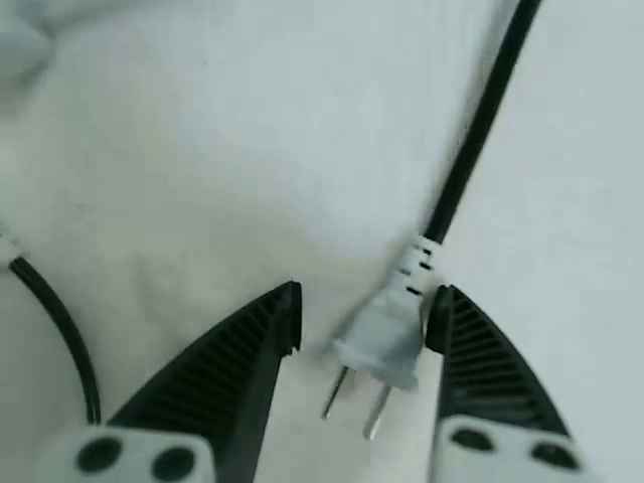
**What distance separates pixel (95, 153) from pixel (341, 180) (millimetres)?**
71 millimetres

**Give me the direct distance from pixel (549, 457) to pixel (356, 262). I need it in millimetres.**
73 millimetres

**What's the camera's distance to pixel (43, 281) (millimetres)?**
134 millimetres

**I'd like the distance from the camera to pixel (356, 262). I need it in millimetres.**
135 millimetres

